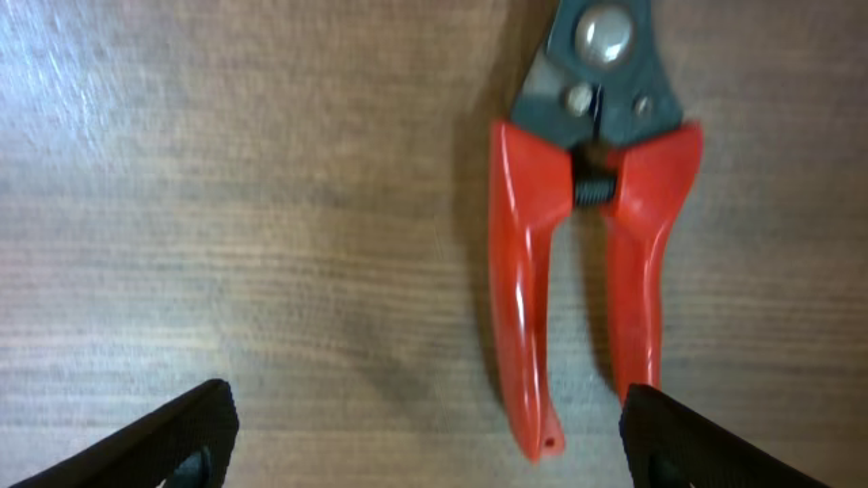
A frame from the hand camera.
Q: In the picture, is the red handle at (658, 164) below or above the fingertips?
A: above
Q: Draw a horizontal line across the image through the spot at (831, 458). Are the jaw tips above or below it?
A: above
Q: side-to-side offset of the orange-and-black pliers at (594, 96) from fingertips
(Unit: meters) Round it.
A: 0.04 meters to the right
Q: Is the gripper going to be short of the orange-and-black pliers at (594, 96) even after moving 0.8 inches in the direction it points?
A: yes
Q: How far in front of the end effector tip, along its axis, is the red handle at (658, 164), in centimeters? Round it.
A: 3 centimeters
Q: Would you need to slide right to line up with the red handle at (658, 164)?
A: yes
